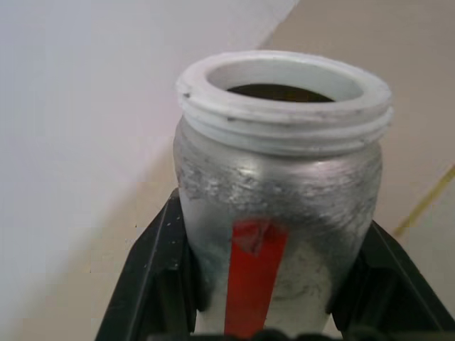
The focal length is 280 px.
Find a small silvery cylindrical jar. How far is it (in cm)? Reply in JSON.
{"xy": [277, 150], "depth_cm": 5.1}
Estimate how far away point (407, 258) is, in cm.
6.4
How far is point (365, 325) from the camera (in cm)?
6.4
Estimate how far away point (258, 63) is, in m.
0.063
